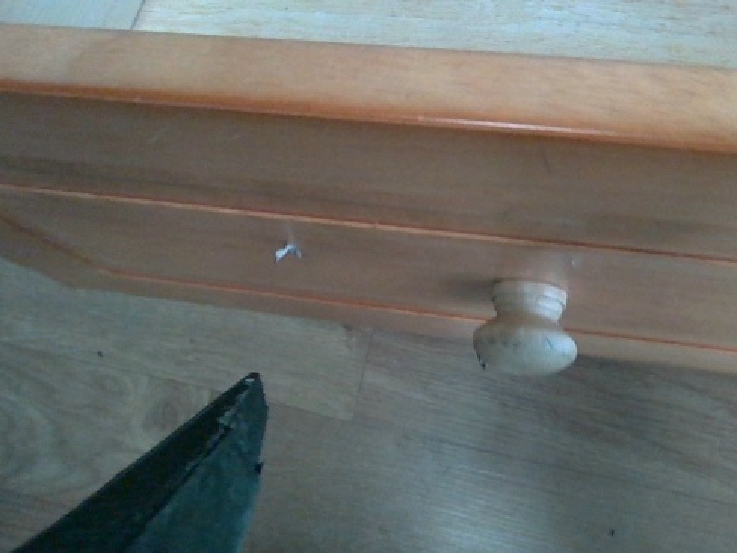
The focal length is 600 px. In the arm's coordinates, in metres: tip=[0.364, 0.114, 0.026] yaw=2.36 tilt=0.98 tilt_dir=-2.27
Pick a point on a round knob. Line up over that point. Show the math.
Round knob: at (526, 330)
Where the gripper would land: (520, 507)
Error right in the picture: about 0.005 m
Error up in the picture: about 0.020 m
Picture right, in the arm's axes = (cos(yaw), sin(yaw)) = (cos(2.36), sin(2.36)) = (-0.710, 0.704)
Picture up, in the arm's axes = (-sin(yaw), cos(yaw)) = (-0.704, -0.710)
Move = error right * picture right + error up * picture up = 0.005 * (-0.710, 0.704) + 0.020 * (-0.704, -0.710) = (-0.018, -0.011) m
Target = tip + move = (0.364, 0.114) + (-0.018, -0.011) = (0.346, 0.103) m
Distance to move = sqrt((-0.018)^2 + (-0.011)^2) = 0.021 m
Lined up already (within 0.02 m)? 0.021 >= 0.02, so no
